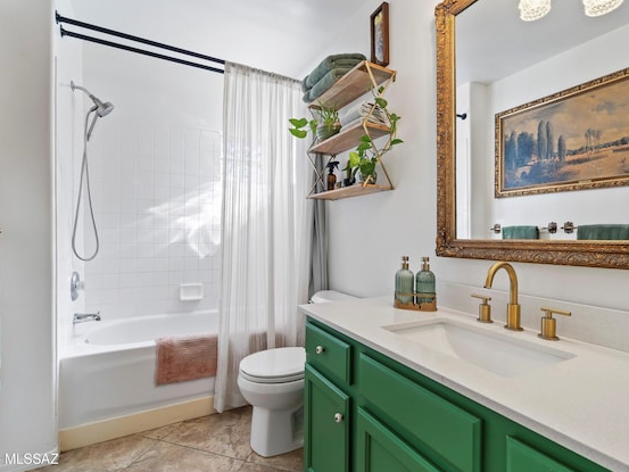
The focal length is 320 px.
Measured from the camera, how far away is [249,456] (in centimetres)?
170

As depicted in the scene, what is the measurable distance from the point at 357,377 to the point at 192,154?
98.8 inches

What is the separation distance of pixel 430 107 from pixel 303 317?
1583 mm

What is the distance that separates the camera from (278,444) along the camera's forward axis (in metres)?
1.71

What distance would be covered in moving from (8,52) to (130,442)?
2.12 meters

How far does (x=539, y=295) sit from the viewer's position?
109cm

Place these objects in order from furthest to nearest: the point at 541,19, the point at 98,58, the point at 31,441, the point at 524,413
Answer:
the point at 98,58 > the point at 31,441 > the point at 541,19 > the point at 524,413

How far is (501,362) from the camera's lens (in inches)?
40.3

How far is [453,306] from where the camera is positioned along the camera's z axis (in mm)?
1360

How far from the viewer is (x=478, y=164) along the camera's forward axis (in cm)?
129

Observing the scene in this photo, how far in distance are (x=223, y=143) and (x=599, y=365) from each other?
81.5 inches

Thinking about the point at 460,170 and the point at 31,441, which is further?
the point at 31,441

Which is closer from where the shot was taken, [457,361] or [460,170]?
[457,361]

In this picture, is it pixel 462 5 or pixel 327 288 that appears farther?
pixel 327 288

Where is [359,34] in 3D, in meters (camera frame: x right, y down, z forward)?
(0.29, -1.29, 2.03)

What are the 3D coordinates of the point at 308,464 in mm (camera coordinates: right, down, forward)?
(-23, 1014, 1400)

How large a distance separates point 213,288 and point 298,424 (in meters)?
1.52

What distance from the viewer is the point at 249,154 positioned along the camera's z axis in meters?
2.13

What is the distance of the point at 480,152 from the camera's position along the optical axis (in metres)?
1.28

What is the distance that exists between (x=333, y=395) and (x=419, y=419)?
43 centimetres

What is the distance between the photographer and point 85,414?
1.82 meters

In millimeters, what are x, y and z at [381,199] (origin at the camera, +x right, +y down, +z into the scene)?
(396, -213, 1847)

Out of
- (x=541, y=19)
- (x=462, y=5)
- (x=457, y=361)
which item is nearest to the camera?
(x=457, y=361)
